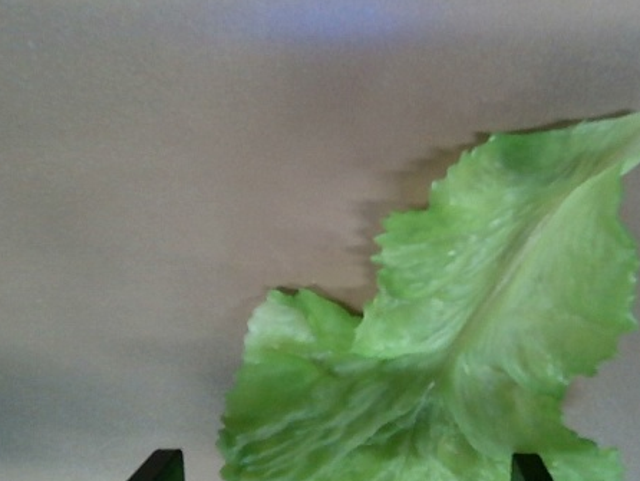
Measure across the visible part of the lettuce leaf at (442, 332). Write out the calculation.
Actual size ~ 9.4 cm
Edge pixels: (260, 307), (611, 355)
Apparent size = sqrt((611 - 260)**2 + (355 - 307)**2) = 354 px
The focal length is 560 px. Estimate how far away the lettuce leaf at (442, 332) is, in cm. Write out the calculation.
Depth = focal length * actual size / apparent size = 560 * 9.4 / 354 = 14.9 cm
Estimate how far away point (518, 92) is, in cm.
12.9
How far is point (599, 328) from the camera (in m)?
0.14
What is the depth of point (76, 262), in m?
0.15
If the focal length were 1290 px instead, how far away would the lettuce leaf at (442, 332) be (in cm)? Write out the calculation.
Depth = focal length * actual size / apparent size = 1290 * 9.4 / 354 = 34.3 cm
